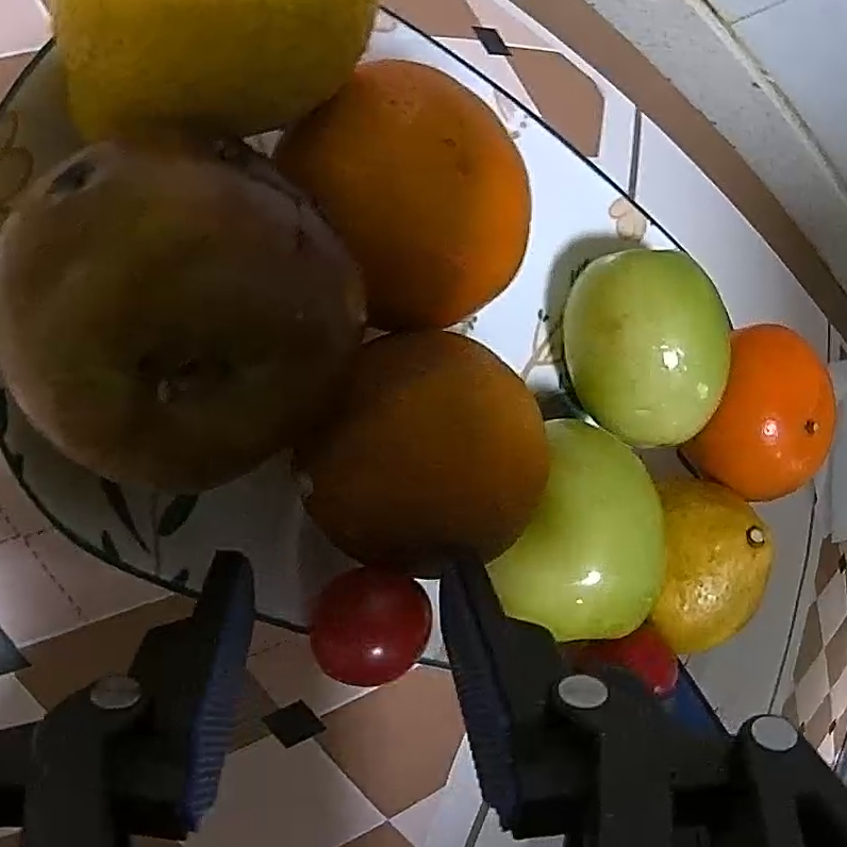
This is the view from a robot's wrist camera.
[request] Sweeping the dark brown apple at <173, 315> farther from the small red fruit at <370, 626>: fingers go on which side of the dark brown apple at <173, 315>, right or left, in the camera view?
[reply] right
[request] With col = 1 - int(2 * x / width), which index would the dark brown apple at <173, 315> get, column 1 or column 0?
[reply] column 1
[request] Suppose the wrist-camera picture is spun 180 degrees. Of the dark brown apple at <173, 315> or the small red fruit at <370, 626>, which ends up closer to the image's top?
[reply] the small red fruit
